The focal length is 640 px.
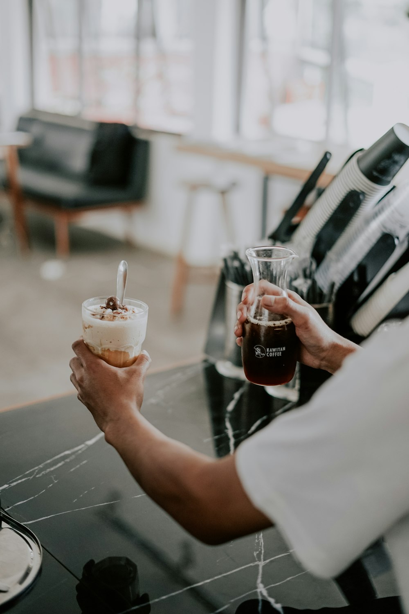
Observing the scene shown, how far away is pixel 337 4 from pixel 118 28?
2.41 m

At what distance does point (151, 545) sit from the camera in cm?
88

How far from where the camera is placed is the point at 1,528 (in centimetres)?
88

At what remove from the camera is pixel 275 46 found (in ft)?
15.5

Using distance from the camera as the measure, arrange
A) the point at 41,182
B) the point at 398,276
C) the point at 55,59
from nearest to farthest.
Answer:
the point at 398,276
the point at 41,182
the point at 55,59

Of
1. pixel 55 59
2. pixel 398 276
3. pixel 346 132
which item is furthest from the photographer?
pixel 55 59

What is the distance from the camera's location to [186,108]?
5426 millimetres

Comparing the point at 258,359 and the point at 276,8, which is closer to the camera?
the point at 258,359

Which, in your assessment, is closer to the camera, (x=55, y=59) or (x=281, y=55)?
(x=281, y=55)

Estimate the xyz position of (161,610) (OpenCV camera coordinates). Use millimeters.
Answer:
(-51, 361, 764)

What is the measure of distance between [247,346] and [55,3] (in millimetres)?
6645

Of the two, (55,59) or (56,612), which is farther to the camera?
(55,59)

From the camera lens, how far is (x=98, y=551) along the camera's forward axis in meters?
0.86

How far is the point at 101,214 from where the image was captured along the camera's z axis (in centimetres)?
561

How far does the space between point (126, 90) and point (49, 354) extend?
3388 millimetres

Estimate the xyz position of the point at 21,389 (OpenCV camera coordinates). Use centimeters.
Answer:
(-86, 38, 300)

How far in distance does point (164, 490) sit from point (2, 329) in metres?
3.23

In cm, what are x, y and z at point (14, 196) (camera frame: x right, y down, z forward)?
(-163, -95, 550)

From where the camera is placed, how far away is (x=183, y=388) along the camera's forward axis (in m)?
1.38

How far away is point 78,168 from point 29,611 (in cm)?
517

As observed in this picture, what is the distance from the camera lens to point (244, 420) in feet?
4.08

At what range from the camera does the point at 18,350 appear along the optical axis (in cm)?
346

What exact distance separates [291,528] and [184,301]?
3.77 m
